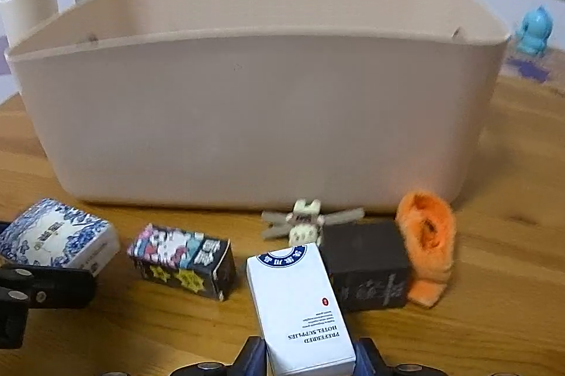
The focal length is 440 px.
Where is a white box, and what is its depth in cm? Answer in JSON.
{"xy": [303, 306], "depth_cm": 15.2}
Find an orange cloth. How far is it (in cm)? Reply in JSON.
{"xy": [428, 242], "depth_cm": 21.4}
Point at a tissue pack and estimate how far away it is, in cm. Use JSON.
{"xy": [54, 239], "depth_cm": 19.1}
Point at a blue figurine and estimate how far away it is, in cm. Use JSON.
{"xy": [537, 32], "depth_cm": 48.9}
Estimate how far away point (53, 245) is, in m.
0.187
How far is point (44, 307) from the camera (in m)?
0.157
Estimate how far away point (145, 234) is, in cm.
22.1
